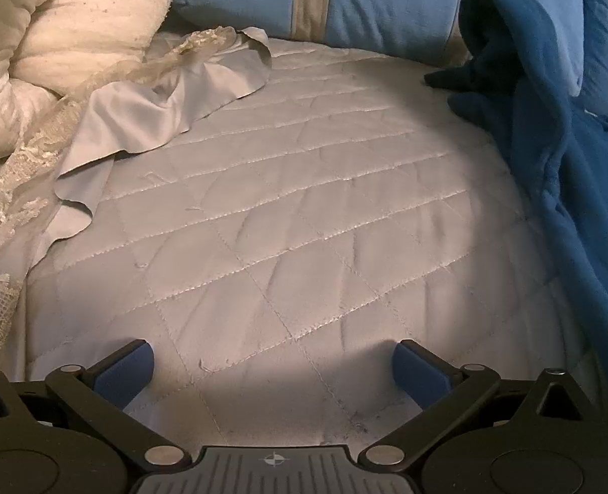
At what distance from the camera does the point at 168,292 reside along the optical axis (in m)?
0.159

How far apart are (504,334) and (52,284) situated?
220mm

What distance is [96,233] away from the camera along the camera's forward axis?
0.180 meters

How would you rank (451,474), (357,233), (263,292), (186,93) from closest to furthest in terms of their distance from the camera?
1. (451,474)
2. (263,292)
3. (357,233)
4. (186,93)

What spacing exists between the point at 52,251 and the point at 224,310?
10.7 cm

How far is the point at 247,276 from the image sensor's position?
169 mm

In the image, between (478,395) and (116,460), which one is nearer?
(116,460)

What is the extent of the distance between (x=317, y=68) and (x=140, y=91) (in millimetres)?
213

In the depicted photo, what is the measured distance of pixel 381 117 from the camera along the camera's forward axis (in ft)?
0.998

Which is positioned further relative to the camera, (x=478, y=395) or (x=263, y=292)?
(x=263, y=292)

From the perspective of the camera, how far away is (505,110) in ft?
0.925

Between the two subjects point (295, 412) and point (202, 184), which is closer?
point (295, 412)

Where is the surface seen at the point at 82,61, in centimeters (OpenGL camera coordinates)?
(-20.0, 17.6, -26.8)

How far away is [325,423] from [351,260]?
0.082 metres

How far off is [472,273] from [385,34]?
1.178 feet

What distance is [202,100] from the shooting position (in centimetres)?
27.3

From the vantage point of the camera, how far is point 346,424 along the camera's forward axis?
124mm

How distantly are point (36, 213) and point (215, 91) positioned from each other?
6.84 inches

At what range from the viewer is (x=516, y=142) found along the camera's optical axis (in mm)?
238

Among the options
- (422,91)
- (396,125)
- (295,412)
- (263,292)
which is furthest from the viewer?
(422,91)

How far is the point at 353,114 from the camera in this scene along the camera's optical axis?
30.5 centimetres

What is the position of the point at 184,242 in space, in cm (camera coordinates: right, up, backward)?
(-6.0, 0.3, -18.1)

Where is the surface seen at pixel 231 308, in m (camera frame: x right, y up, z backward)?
(-0.031, -0.026, -0.156)
